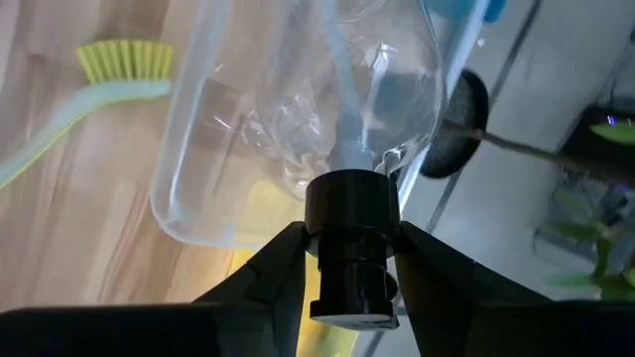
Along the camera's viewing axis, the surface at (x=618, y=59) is 89.6in out.
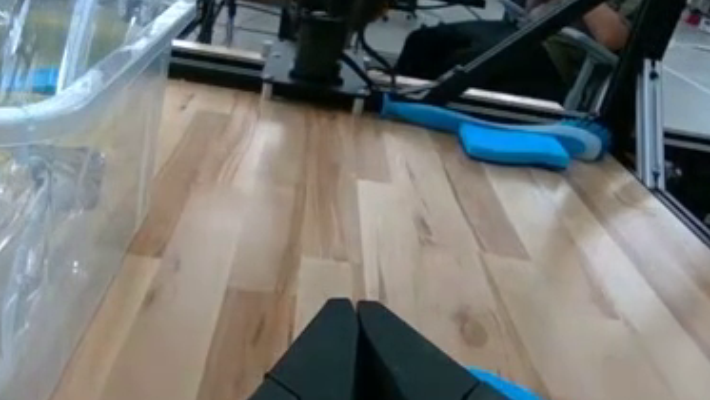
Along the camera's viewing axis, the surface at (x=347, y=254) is 17.9in out.
